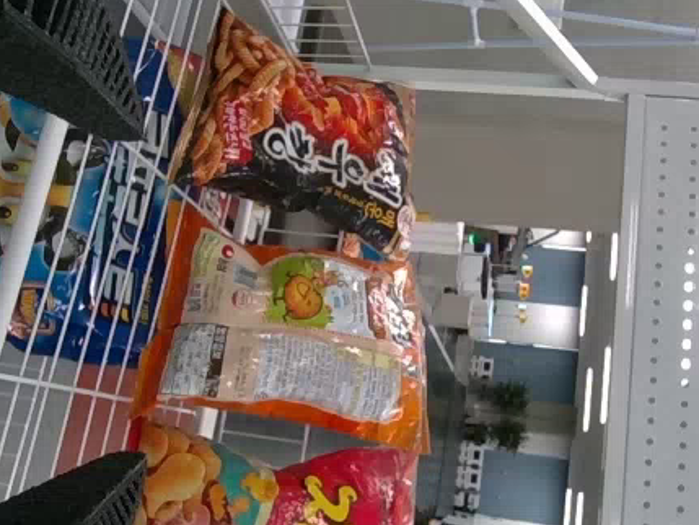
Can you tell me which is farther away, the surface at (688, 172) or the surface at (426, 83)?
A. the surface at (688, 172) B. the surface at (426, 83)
B
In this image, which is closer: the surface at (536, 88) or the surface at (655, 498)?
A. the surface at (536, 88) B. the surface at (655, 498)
B
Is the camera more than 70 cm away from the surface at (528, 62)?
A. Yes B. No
A
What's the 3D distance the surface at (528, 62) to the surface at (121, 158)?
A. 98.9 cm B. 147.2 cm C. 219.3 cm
B
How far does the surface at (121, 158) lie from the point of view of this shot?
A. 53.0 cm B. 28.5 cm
A
